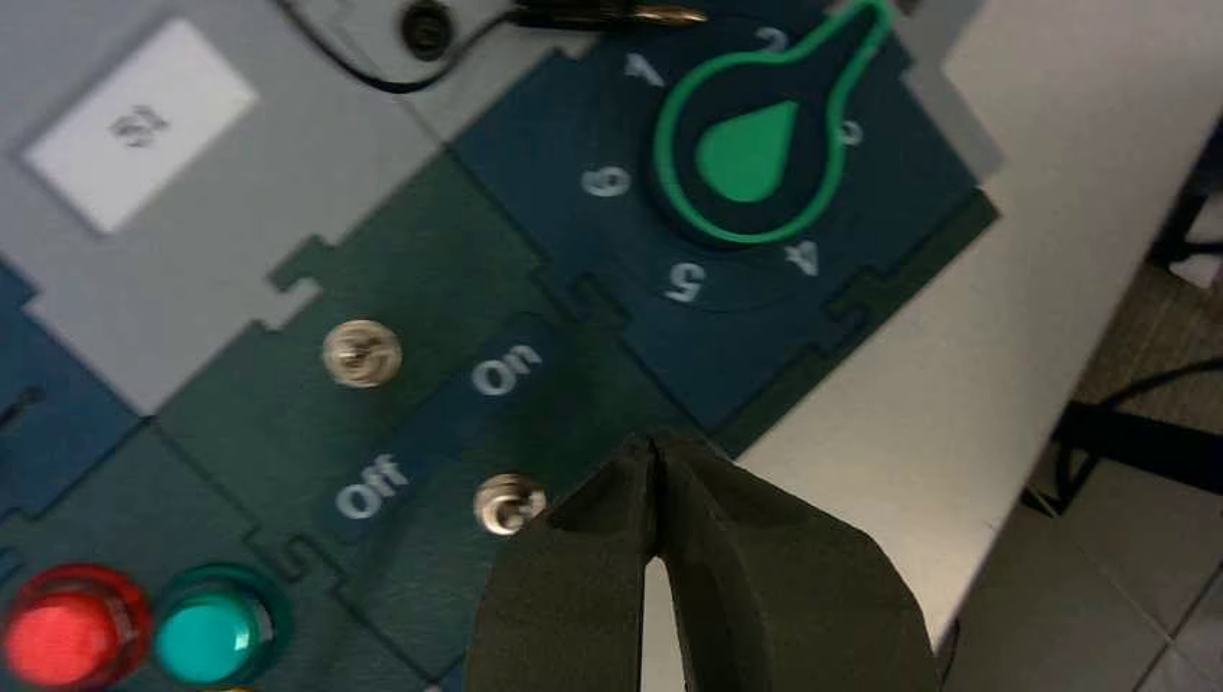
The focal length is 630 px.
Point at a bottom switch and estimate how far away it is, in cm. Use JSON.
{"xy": [509, 502], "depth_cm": 16.3}
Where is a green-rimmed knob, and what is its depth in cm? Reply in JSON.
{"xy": [757, 130], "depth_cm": 13.8}
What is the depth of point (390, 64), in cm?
14.9
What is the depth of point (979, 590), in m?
0.493
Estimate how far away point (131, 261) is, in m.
0.148
